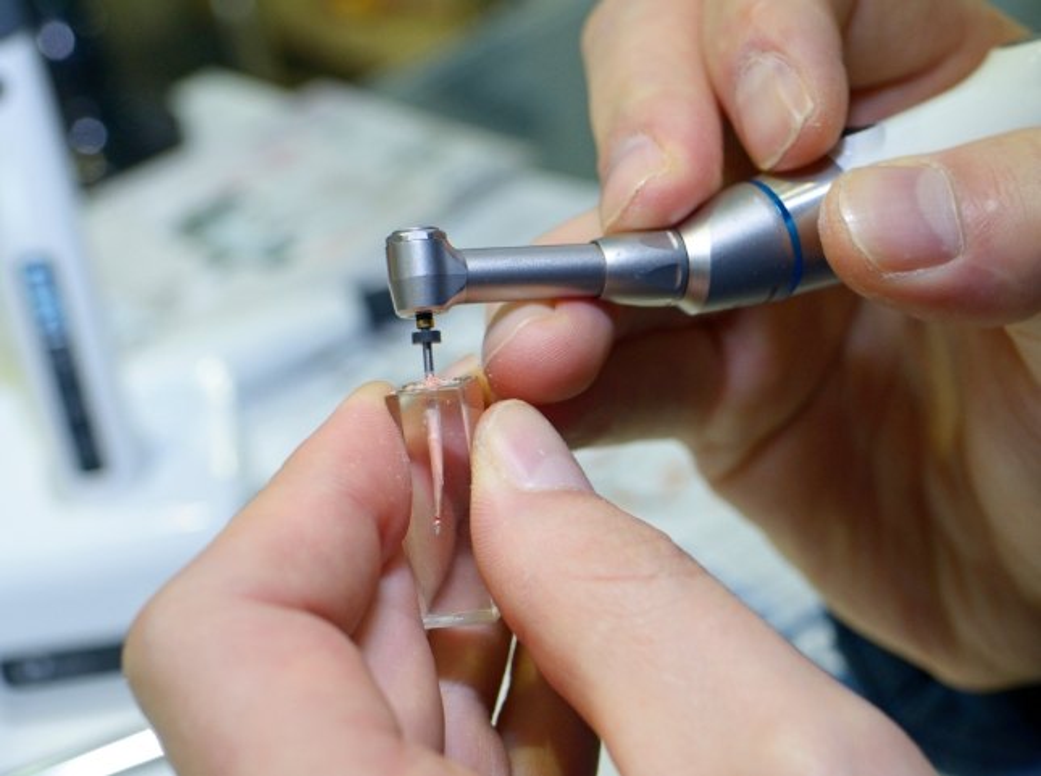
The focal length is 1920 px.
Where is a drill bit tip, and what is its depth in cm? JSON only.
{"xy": [426, 341], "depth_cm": 23.2}
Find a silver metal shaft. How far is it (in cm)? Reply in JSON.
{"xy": [636, 263], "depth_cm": 24.0}
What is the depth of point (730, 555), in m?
0.32
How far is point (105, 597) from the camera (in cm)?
30.1
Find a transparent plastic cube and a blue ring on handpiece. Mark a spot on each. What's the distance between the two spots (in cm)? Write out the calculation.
Transparent plastic cube: pixel (443, 499), depth ≈ 23.5 cm
Blue ring on handpiece: pixel (790, 234), depth ≈ 24.3 cm
Offset in the image plane ≈ 5.5 cm
Depth offset = 24.3 − 23.5 = 0.8 cm
Total distance = √(offset in the image plane² + depth offset²) = √(5.5² + 0.8²) = 5.6 cm
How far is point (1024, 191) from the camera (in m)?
0.23
